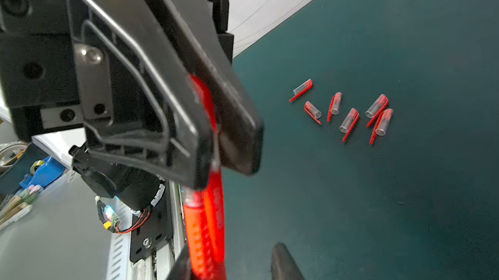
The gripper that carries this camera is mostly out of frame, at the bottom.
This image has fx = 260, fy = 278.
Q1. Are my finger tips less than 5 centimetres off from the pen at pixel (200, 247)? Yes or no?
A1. Yes.

